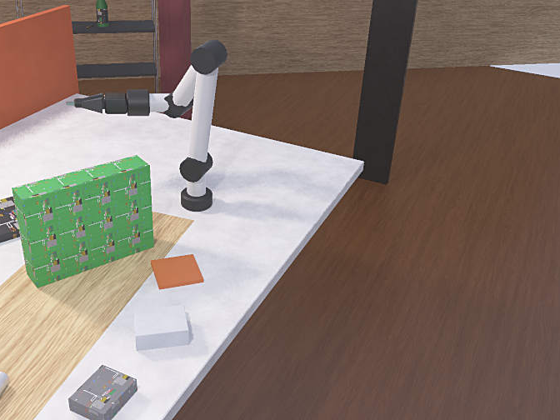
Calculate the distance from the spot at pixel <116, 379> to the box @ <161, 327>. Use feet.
0.4 feet
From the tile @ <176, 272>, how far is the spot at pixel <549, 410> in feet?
4.7 feet
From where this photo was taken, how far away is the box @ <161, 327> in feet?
3.7 feet
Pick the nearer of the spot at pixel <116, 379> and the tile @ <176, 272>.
the spot at pixel <116, 379>
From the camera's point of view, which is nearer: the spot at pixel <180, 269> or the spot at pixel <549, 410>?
the spot at pixel <180, 269>
